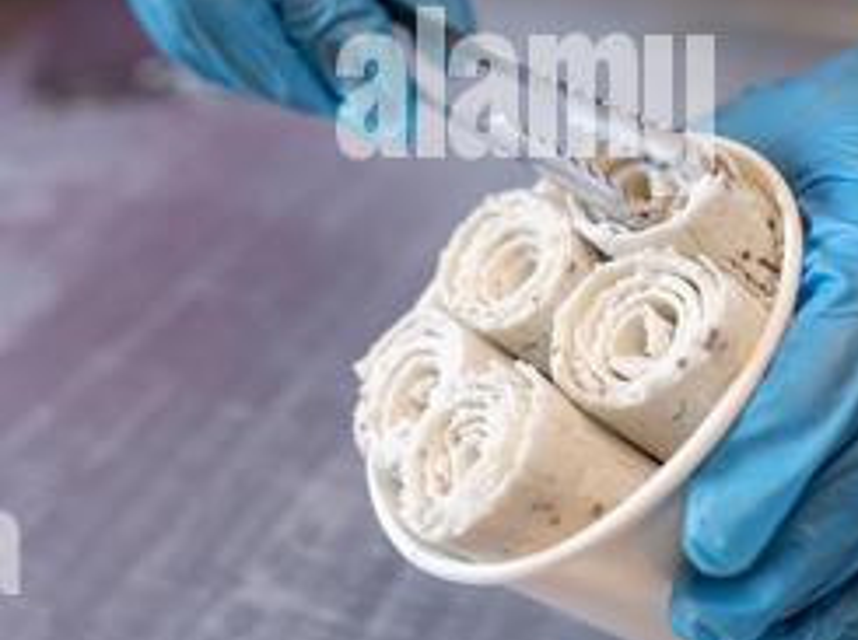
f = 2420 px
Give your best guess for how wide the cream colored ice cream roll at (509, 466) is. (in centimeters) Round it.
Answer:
4 cm
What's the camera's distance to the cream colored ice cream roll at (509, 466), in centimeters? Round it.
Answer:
53 cm
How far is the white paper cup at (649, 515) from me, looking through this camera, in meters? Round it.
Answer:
0.53 m
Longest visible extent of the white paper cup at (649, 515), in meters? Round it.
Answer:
0.10 m
